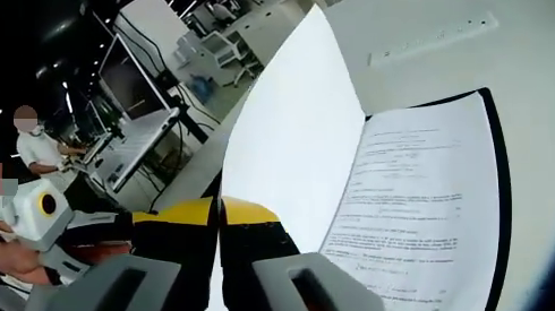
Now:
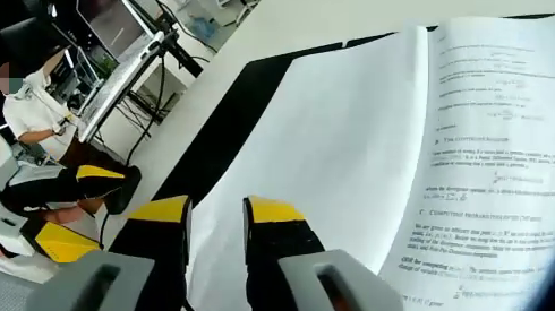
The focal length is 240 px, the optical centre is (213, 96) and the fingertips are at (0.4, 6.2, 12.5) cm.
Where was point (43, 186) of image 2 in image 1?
[98, 228]
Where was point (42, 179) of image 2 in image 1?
[98, 223]
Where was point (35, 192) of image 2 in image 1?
[89, 233]
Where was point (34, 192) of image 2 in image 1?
[88, 233]
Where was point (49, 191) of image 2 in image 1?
[104, 233]
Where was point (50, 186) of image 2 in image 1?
[105, 228]
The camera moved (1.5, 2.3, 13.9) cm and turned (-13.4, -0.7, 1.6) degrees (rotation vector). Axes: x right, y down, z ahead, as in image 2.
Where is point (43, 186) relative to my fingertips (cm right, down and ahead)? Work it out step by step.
Match in image 1: (98, 228)
Lens distortion: too large to triangulate
Depth: about 17.1 cm
Right of the camera: about -15.9 cm
Down from the camera: about 8.4 cm
Offset = (right, down, depth) - fingertips = (-15.9, 8.4, 17.1) - (0.4, 6.2, 12.5) = (-16.3, 2.2, 4.6) cm
Between the fingers? no
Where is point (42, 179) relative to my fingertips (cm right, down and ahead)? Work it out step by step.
Match in image 1: (98, 223)
Lens distortion: too large to triangulate
Depth: about 17.3 cm
Right of the camera: about -16.1 cm
Down from the camera: about 7.8 cm
Offset = (right, down, depth) - fingertips = (-16.1, 7.8, 17.3) - (0.4, 6.2, 12.5) = (-16.5, 1.6, 4.8) cm
Between the fingers? no
